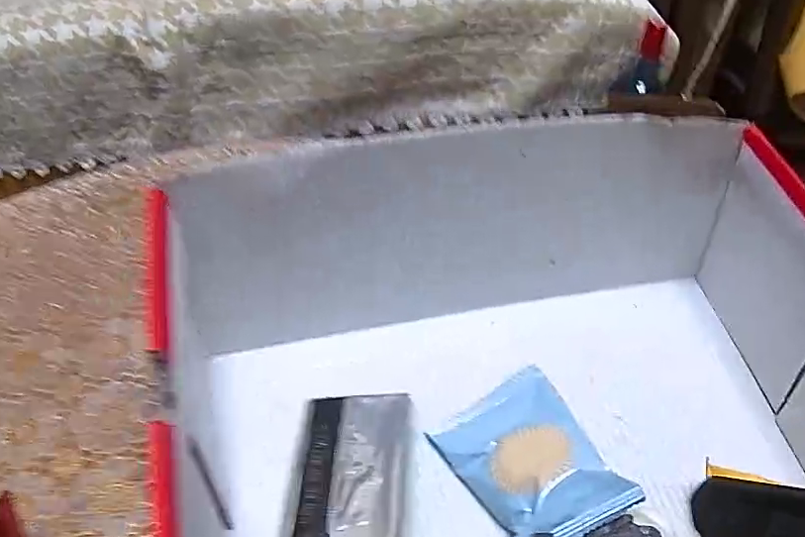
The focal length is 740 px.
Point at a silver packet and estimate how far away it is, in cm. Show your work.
Location: (358, 440)
Edges: (297, 501), (404, 509)
Apparent size = √((404 − 297)² + (509 − 501)²) = 107 px
Physical size ≈ 4.0 cm
Distance from the camera = focal length × physical size ÷ apparent size = 740 × 4.0 ÷ 107 = 27.7 cm
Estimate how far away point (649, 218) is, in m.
0.354
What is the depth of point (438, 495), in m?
0.311
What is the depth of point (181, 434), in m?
0.224
